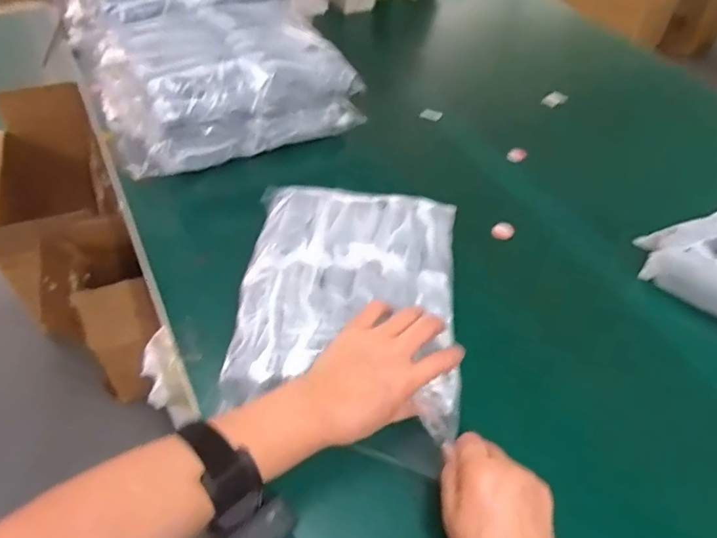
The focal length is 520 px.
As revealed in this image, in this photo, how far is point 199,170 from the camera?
0.679 metres

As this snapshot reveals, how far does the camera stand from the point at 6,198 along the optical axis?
1.338 m

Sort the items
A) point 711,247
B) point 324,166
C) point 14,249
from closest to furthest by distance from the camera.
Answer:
point 711,247, point 324,166, point 14,249

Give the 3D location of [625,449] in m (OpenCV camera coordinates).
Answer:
(0.310, 0.210, 0.602)

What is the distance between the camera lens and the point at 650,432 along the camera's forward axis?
590 mm

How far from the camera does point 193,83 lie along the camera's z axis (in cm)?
59.8

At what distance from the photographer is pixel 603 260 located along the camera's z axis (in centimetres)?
66.8

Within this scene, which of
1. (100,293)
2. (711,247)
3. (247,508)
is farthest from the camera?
(100,293)

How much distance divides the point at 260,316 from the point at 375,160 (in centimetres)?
41.7

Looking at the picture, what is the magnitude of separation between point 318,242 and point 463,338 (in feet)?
0.968

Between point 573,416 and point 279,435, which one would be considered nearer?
point 279,435

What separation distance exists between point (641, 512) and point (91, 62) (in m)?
0.829

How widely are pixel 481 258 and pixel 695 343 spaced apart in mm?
267

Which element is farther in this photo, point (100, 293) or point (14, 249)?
point (14, 249)

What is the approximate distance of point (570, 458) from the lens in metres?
0.635

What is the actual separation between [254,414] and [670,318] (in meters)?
0.511

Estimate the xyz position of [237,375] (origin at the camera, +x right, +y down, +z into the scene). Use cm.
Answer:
(-10.1, 8.9, 43.1)

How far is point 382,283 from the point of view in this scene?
0.493 metres

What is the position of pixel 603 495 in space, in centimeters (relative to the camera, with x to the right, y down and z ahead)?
(28.5, 26.3, 60.3)

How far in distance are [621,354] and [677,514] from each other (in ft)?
0.581

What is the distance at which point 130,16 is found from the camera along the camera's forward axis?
69.8cm

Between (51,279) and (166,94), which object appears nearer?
(166,94)

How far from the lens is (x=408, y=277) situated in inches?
19.92
